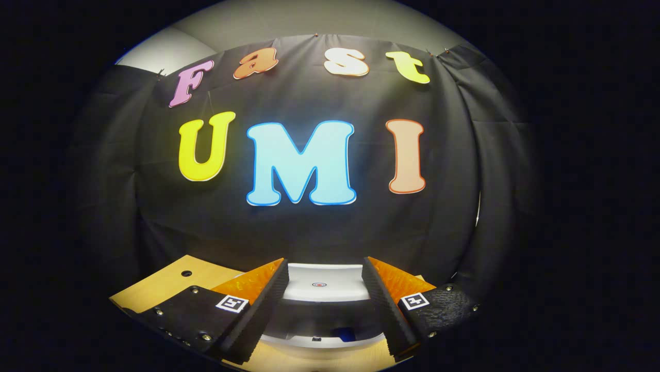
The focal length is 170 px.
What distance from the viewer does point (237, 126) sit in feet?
1.538

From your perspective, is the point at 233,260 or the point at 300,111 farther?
the point at 233,260

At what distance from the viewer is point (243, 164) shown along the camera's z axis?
1.583ft

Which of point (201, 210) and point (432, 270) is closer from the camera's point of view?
point (201, 210)

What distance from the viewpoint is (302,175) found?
478 millimetres

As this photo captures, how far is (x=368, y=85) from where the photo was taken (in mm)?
461

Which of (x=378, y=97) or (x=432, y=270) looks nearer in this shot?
(x=378, y=97)

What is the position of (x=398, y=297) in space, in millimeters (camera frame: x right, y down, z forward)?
(46, 77, 75)

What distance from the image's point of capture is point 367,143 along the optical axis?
1.590ft

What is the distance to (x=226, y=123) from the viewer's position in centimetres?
46.6

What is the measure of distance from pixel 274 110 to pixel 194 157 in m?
0.375

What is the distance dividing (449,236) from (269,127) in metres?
0.847

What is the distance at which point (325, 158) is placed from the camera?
476 millimetres

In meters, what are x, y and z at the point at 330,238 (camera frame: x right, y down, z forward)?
(0.014, 0.182, 0.522)

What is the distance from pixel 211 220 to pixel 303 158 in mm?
443

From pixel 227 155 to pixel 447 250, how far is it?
39.42 inches

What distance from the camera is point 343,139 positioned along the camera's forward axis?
0.475 meters
